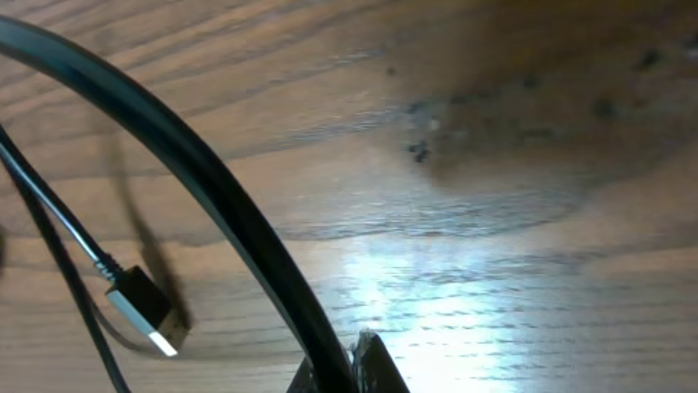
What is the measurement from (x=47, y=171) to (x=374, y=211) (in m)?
0.130

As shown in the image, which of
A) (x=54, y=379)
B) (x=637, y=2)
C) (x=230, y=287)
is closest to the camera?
(x=637, y=2)

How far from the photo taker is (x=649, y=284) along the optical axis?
0.394 feet

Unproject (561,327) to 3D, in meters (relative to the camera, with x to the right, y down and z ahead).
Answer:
(0.059, 0.036, 0.130)

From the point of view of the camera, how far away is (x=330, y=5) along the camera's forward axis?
0.126 meters

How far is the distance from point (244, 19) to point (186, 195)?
0.199ft

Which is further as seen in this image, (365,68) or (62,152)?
(62,152)

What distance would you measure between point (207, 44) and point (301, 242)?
2.62 inches

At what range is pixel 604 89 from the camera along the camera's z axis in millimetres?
112

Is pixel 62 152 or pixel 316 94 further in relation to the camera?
pixel 62 152

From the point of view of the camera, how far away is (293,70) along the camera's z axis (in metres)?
0.134

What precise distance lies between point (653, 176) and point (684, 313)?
0.037 meters

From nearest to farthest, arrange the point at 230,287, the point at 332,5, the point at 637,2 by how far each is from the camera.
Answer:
the point at 637,2, the point at 332,5, the point at 230,287

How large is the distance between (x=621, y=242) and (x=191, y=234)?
13.1 cm

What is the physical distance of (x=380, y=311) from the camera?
147mm

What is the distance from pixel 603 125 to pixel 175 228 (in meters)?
0.135

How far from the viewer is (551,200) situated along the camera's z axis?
0.122m

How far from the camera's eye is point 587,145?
0.116 meters

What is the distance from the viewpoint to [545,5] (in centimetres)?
11.1

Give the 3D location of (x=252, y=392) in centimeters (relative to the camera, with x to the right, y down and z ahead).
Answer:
(-3.7, 7.5, 17.5)

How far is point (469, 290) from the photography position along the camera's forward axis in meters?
0.136

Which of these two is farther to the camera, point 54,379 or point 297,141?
point 54,379

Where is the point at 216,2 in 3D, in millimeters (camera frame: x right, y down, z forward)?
(-38, -56, 136)
